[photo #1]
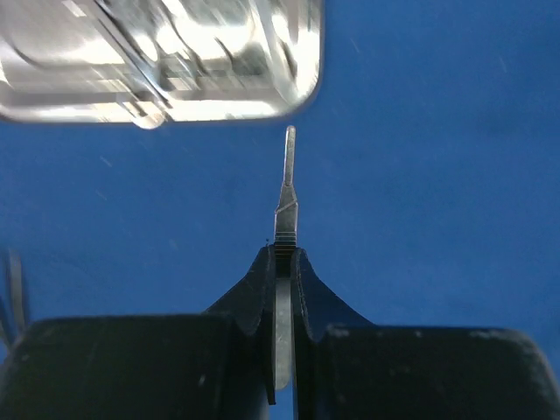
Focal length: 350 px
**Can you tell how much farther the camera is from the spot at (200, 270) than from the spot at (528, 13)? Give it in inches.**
3.5 in

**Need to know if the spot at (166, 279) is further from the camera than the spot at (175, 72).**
yes

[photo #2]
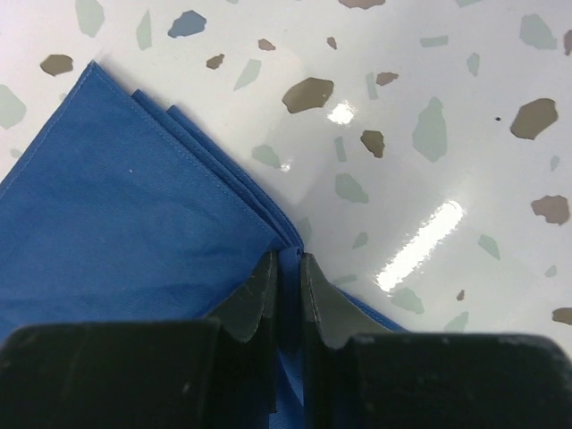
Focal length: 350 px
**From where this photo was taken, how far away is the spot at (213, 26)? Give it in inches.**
5.4 in

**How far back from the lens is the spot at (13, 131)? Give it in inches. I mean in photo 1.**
10.0 in

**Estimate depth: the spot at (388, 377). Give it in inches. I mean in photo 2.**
1.2 in

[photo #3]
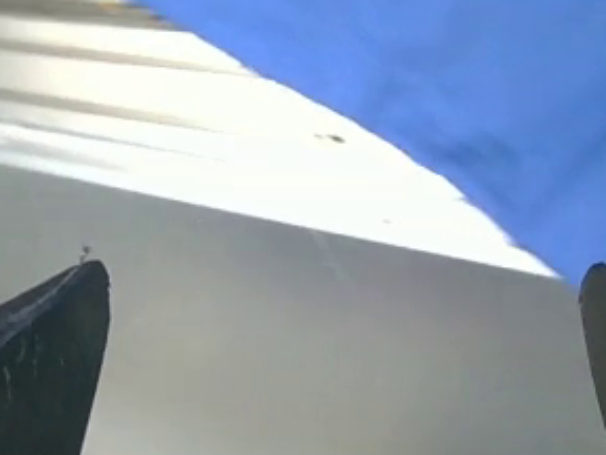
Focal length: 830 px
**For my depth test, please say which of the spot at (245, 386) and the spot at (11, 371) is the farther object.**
the spot at (245, 386)

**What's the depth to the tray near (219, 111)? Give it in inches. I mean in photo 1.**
9.2 in

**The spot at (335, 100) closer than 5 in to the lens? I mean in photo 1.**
no

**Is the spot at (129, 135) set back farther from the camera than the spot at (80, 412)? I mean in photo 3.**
yes

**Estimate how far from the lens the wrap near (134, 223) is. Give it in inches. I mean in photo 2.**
5.9 in

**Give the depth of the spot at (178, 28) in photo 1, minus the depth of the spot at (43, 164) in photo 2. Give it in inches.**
2.6 in

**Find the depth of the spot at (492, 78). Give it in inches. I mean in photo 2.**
5.4 in

